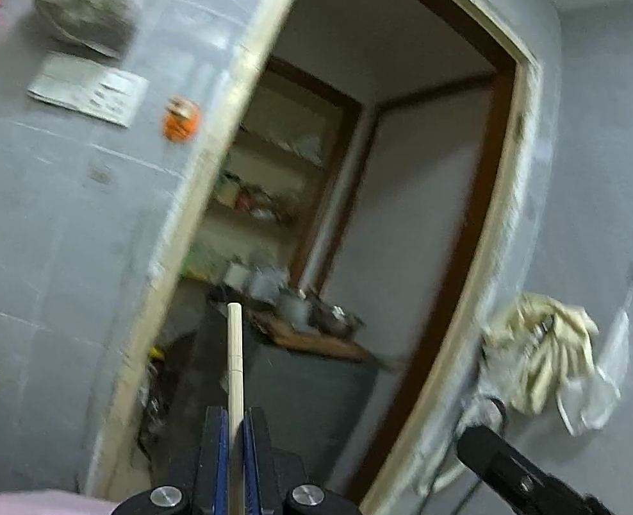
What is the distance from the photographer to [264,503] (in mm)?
71

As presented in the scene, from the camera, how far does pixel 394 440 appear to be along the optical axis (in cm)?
94.6

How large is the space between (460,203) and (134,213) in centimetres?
108.7

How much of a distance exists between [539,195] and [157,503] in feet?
3.762

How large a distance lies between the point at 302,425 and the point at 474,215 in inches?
32.06

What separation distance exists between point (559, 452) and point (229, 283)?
1579mm

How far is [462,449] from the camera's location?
14.4 centimetres

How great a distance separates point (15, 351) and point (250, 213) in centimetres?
155.0

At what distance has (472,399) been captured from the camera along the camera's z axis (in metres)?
0.788

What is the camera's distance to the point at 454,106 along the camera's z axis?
1484 mm

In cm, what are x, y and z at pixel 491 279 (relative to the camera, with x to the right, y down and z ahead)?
(44.4, 4.1, 92.7)

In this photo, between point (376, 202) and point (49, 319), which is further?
point (376, 202)

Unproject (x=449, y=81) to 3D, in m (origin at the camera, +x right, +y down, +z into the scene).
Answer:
(0.607, -0.774, 1.541)

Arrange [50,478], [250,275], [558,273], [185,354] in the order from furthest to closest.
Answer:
1. [250,275]
2. [185,354]
3. [558,273]
4. [50,478]

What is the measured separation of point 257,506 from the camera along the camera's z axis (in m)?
0.071

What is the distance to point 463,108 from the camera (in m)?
1.427

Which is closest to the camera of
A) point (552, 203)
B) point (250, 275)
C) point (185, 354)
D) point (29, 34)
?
point (29, 34)

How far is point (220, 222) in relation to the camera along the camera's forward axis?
197.3 cm

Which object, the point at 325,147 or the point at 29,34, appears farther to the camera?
the point at 325,147

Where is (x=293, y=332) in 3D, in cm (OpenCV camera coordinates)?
(-7.1, 23.9, 124.8)

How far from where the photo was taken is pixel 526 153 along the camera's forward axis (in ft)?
3.125

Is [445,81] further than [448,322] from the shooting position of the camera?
Yes

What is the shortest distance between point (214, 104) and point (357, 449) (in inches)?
45.96
